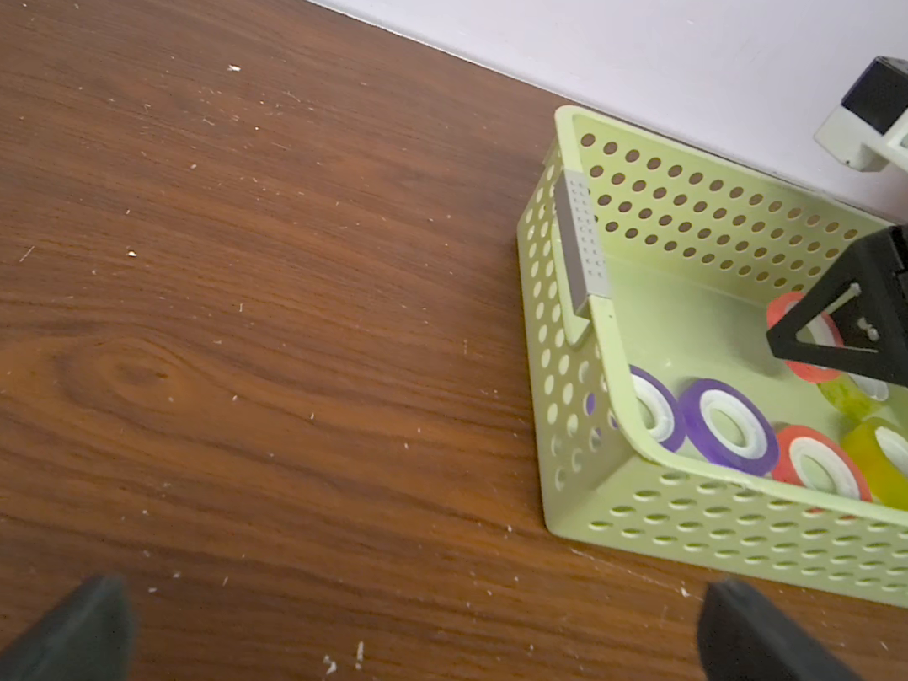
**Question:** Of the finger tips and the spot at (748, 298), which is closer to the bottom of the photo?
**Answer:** The finger tips are closer to the bottom edge than the spot at (748, 298).

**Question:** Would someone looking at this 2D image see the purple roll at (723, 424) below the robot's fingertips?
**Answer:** No.

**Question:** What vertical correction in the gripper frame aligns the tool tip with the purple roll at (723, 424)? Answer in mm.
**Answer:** The gripper's vertical error to the purple roll at (723, 424), expressed in its own frame, is 128 millimeters down.

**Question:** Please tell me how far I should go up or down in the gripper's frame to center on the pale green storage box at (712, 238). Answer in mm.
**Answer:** The up/down offset of the pale green storage box at (712, 238) from the tool axis, in the gripper's frame, is 72 millimeters down.

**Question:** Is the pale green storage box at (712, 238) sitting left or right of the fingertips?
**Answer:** Right, no doubt.

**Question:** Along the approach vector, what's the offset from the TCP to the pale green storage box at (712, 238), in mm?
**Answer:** About 286 millimeters, forward only.

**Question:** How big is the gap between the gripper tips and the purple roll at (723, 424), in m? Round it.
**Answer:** The fingertips are 0.28 meters from the purple roll at (723, 424).

